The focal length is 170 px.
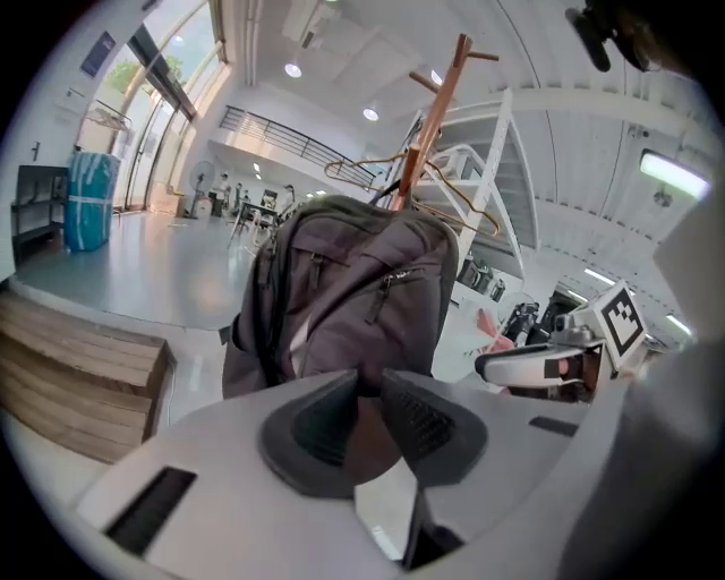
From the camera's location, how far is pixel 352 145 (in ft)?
16.056

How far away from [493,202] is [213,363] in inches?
65.01

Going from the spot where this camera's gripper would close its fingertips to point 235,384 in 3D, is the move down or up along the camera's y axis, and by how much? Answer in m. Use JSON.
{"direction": "down", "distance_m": 0.080}

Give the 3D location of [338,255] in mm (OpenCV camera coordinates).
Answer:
(-40, -48, 248)

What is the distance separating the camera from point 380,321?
0.683 feet

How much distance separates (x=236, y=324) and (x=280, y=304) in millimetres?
71

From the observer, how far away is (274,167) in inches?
169.76

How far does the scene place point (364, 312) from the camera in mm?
212

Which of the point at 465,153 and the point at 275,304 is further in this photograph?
the point at 465,153

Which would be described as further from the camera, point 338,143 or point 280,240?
point 338,143

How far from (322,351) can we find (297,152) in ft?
21.240

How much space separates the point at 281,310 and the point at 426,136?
0.414 meters

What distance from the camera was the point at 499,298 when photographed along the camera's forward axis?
1.476 meters

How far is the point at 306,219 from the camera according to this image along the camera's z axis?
229 mm

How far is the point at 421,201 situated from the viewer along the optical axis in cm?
99.8

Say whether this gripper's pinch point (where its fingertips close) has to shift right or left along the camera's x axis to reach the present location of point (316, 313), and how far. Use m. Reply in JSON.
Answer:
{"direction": "left", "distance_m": 0.072}

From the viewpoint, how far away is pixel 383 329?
20.6 cm

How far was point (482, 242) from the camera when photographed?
1.173 meters

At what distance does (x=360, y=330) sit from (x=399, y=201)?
0.739 feet

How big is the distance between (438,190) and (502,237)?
526 millimetres

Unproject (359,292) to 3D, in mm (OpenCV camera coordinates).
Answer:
(-7, 6, 216)

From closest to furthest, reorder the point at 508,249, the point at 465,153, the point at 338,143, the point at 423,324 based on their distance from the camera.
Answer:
the point at 423,324, the point at 465,153, the point at 508,249, the point at 338,143

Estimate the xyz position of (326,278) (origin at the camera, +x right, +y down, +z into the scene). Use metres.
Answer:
(-0.058, -0.015, 0.252)

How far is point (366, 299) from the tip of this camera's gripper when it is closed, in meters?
0.111

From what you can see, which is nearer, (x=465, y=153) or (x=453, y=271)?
(x=453, y=271)

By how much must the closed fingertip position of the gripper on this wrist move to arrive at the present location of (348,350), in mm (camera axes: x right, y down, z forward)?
(-29, 24, 92)

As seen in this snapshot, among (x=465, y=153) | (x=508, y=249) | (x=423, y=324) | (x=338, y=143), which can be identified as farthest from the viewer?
(x=338, y=143)
